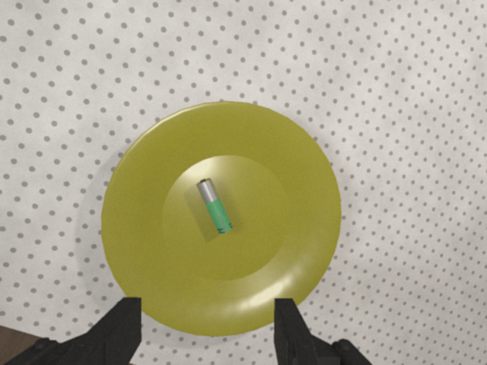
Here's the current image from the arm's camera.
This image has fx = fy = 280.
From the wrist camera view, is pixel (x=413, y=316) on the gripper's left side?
No.
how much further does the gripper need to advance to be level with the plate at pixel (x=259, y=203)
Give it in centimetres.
Roughly 12.2 centimetres.
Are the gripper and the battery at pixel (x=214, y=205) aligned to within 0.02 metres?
No.
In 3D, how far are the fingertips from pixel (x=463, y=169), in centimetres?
32.7 centimetres.
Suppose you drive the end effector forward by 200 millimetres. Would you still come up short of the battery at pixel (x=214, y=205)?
No.
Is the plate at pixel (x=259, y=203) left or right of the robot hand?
Going by the photo, right.
